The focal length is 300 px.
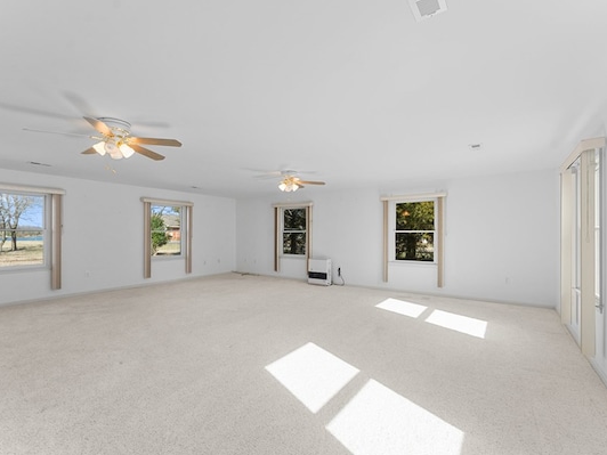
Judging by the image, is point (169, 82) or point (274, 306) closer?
point (169, 82)

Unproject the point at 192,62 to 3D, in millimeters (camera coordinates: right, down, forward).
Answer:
(-688, -1022, 1884)

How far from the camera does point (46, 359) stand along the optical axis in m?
2.89

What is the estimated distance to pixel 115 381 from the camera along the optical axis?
248 cm

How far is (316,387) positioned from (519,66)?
2660 millimetres

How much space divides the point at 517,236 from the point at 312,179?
3780 millimetres

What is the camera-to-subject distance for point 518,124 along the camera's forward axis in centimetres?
298

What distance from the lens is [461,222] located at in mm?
5766

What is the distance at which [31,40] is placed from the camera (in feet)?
5.43

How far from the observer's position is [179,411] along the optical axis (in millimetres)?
2071

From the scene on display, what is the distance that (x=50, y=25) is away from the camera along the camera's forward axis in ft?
5.03

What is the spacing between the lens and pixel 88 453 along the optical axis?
1673 millimetres

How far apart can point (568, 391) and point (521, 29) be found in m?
2.59

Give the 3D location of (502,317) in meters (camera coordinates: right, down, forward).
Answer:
(2.90, 1.31, 4.39)

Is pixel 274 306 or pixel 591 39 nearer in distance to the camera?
pixel 591 39

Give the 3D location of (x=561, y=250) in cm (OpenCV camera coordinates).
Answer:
(345, 31, 404)

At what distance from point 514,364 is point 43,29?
421 centimetres

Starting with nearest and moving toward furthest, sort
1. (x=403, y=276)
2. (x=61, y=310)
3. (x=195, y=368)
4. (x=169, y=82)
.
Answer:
(x=169, y=82) → (x=195, y=368) → (x=61, y=310) → (x=403, y=276)

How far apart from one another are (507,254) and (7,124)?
7.07 metres

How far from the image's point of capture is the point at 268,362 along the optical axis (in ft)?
9.44

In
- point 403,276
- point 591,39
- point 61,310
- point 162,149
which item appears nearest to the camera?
point 591,39

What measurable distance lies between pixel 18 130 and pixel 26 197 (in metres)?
3.17

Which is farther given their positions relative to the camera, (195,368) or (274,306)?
(274,306)
